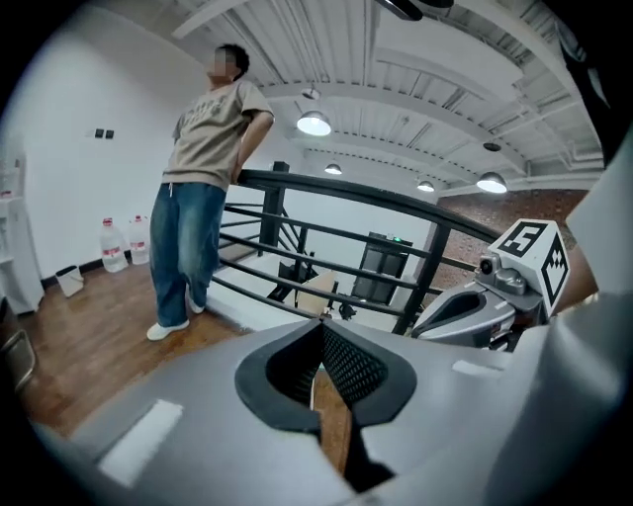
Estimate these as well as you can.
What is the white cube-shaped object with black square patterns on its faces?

It is a cube with printed black-and-white markers on it.

checking depth order, the point at [347, 366] or the point at [201, 185] nearer the camera? Answer in JSON.

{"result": "point at [347, 366]"}

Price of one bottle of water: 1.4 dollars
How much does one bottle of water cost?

One bottle of water costs 1.4 dollars.

What depth would a depth sensor at the camera report for the point at [203, 289] in m? Answer in JSON.

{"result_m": 0.606}

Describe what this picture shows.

A wide-angle view past a gripper's dark jaws shows a person in a tan T-shirt and jeans standing by a black railing on a wooden floor, with large water bottles by the wall and lamps hanging from a white ceiling.

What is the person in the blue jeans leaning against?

A black metal railing.

